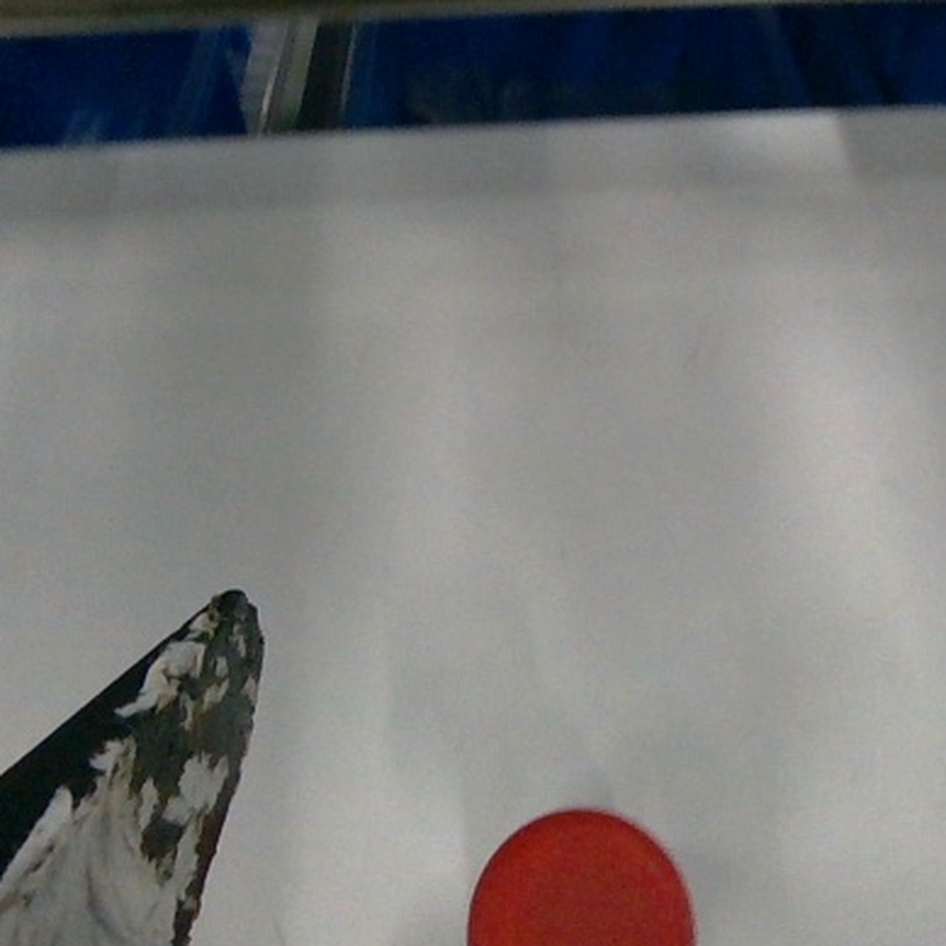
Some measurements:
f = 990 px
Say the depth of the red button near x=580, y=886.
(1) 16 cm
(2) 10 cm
(1) 16 cm
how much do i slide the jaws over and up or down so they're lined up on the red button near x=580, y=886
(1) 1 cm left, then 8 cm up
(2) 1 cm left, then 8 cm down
(2) 1 cm left, then 8 cm down
